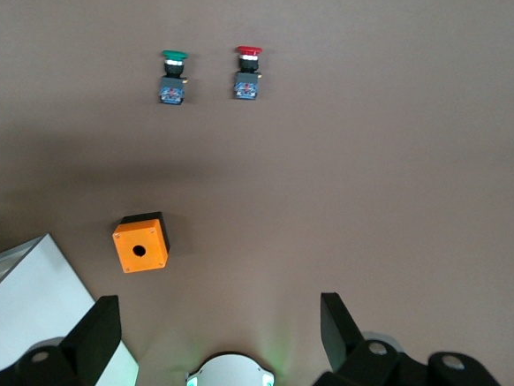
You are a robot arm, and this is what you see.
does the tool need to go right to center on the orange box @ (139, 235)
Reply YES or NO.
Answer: NO
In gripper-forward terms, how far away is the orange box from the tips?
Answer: ~39.6 cm
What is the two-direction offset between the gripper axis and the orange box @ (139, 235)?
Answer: 15.6 cm left, 8.6 cm down
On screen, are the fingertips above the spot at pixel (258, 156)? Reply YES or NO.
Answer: NO
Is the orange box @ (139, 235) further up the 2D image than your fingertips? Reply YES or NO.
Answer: YES
